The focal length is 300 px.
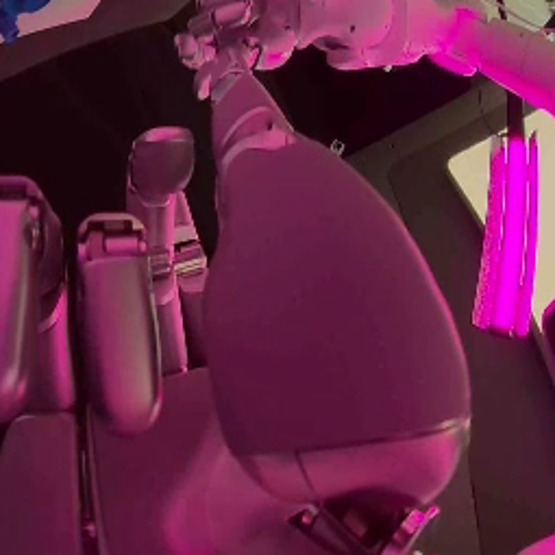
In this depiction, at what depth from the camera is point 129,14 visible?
14.77 inches

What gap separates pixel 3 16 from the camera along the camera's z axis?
0.123 m

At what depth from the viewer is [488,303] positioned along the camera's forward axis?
0.532 m

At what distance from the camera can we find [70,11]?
0.219 metres

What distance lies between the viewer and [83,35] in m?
0.312
